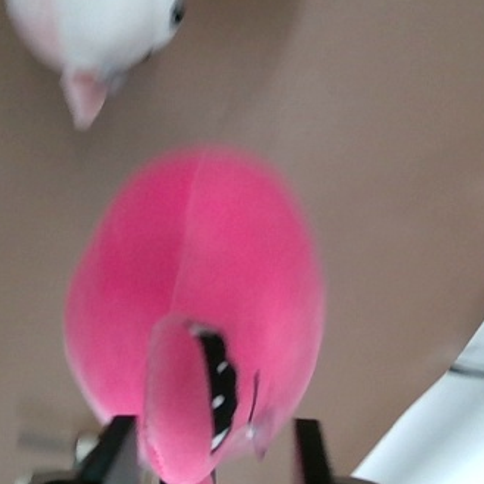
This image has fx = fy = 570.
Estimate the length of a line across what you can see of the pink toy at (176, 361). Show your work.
Physical size ≈ 10.8 cm
Edge pixels: (68, 302), (284, 421)
Size in pixels = √((284 - 68)² + (421 - 302)²) = 247 px
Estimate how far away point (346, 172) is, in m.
0.612
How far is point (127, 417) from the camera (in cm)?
16.0
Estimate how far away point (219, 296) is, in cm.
21.9
